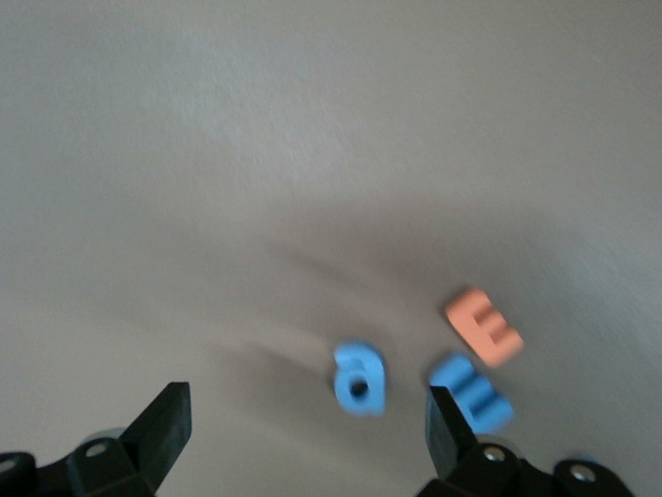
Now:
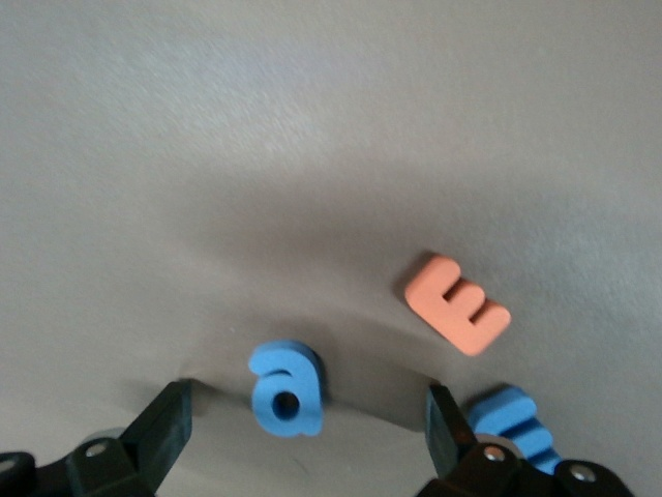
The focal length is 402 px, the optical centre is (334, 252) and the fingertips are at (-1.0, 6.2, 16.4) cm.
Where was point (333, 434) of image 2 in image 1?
[392, 417]
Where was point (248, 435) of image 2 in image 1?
[329, 411]
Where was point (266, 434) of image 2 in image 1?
[344, 412]
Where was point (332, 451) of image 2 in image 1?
[390, 431]
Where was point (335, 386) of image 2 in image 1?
[395, 381]
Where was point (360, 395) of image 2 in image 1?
[412, 389]
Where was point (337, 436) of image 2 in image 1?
[395, 419]
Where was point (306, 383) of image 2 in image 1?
[374, 376]
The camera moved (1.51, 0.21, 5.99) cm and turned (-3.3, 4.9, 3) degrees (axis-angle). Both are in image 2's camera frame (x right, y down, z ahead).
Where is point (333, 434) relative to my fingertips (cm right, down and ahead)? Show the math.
Same point in image 1: (392, 417)
Lens distortion: small
With the camera's turn undone = (392, 417) rotated by (3.3, -4.9, -3) degrees = (364, 387)
Shift in y = 387 - 434 = -47 px
Pixels from centre = 387 - 252 = 135 px
Depth = (focal length · move down - pixels from centre · move ahead) / shift = (402 · 0.21 - 135 · 5.99) / (-47) = (84.42 - 808.65) / (-47) = -724.23 / (-47) = 15.4 cm
Right of the camera = (x - centre x) · depth / focal length = (333 - 334) · 15.4 / 402 = 0.0 cm
Down from the camera = (y - centre y) · depth / focal length = (434 - 252) · 15.4 / 402 = 7.0 cm
Offset = (right, down, depth) - fingertips = (0.0, 7.0, 15.4) - (-1.0, 6.2, 16.4) = (1.0, 0.8, -1.0) cm
Between the fingers? yes
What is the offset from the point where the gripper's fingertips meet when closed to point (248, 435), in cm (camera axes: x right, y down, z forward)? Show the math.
Same point in image 1: (329, 411)
Lens distortion: small
With the camera's turn undone = (329, 411) rotated by (3.3, -4.9, -3) degrees = (303, 386)
Shift in x = 303 - 248 = 55 px
Pixels from centre = 303 - 334 = -31 px
Depth = (focal length · move right - pixels from centre · move ahead) / shift = (402 · 1.51 - (-31) · 5.99) / 55 = (607.02 - (-185.69)) / 55 = 792.71 / 55 = 14.4 cm
Right of the camera = (x - centre x) · depth / focal length = (248 - 334) · 14.4 / 402 = -3.1 cm
Down from the camera = (y - centre y) · depth / focal length = (435 - 252) · 14.4 / 402 = 6.6 cm
Offset = (right, down, depth) - fingertips = (-3.1, 6.6, 14.4) - (-1.0, 6.2, 16.4) = (-2.1, 0.4, -2.0) cm
Between the fingers? maybe
